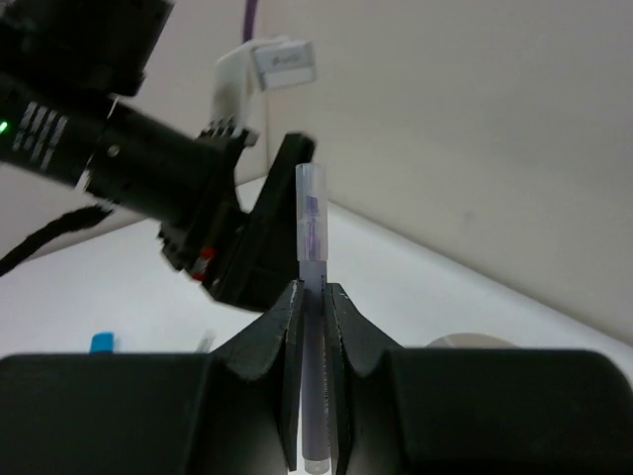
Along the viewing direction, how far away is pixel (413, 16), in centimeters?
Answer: 58.1 cm.
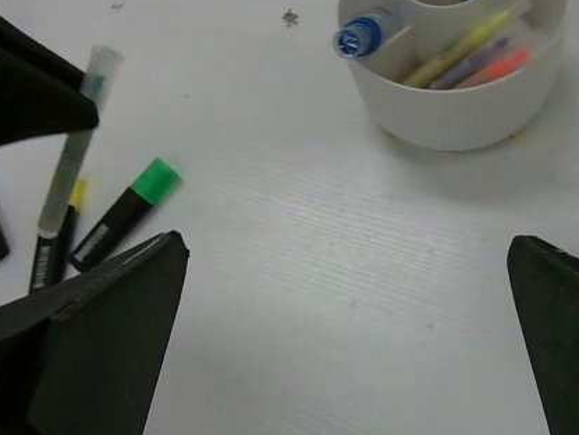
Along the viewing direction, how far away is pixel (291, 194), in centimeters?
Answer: 41.9 cm.
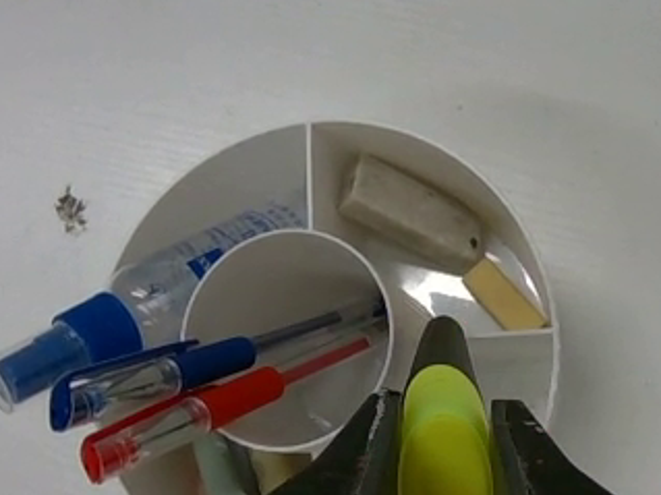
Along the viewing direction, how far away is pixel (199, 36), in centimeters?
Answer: 40.1 cm.
